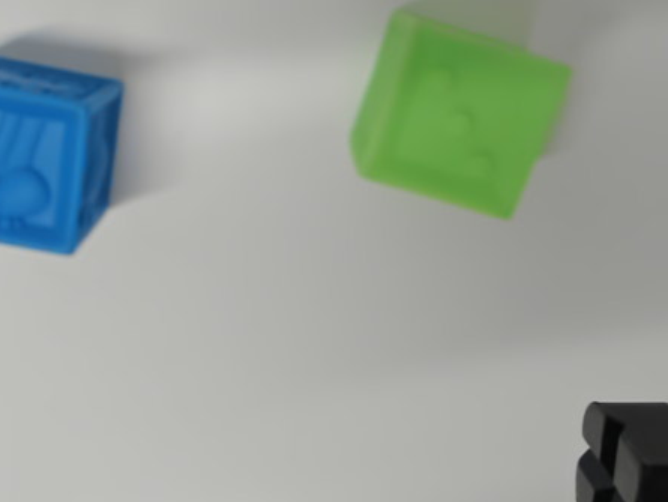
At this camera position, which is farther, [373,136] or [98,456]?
[98,456]

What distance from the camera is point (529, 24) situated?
0.947 ft

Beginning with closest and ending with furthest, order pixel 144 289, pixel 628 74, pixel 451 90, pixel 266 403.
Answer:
pixel 451 90 < pixel 628 74 < pixel 144 289 < pixel 266 403

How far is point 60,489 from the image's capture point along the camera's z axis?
353 millimetres

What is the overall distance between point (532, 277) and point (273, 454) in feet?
0.458

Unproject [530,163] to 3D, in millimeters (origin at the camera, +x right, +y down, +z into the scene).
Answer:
(65, -29, 254)

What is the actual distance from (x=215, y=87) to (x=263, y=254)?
2.82 inches

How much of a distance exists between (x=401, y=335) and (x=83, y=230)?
141 mm

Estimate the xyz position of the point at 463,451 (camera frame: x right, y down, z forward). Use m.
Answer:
(0.058, 0.090, 0.353)

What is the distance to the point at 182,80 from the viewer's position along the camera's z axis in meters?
0.290

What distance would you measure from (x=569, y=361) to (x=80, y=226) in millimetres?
213

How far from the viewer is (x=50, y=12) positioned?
280 mm

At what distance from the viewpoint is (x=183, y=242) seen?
1.028ft

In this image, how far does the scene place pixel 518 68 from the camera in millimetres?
244

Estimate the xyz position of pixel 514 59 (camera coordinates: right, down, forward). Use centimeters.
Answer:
(5.7, -6.1, 24.4)

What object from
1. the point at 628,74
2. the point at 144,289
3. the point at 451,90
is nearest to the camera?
the point at 451,90

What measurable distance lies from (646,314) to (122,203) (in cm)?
22.5

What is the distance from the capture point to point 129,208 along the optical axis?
0.307m

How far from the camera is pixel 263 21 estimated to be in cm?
28.4

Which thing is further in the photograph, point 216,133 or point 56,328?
point 56,328

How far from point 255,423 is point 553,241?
151 millimetres

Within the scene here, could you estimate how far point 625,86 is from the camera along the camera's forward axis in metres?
0.298

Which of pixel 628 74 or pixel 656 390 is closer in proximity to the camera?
pixel 628 74
